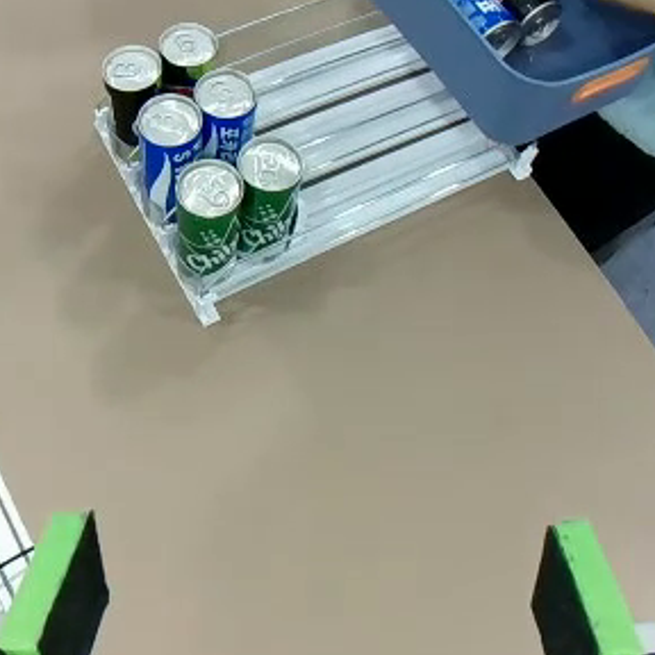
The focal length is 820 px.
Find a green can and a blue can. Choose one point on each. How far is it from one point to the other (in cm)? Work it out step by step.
Green can: at (208, 187), depth ≈ 61.6 cm
Blue can: at (492, 21), depth ≈ 67.6 cm
Difference in the image plane ≈ 28.7 cm
Depth difference = 67.6 − 61.6 = 6.0 cm
Distance = √(difference in the image plane² + depth difference²) = √(28.7² + 6.0²) = 29.3 cm
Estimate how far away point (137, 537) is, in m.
0.643
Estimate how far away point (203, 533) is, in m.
0.651
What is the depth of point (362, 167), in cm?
80.3
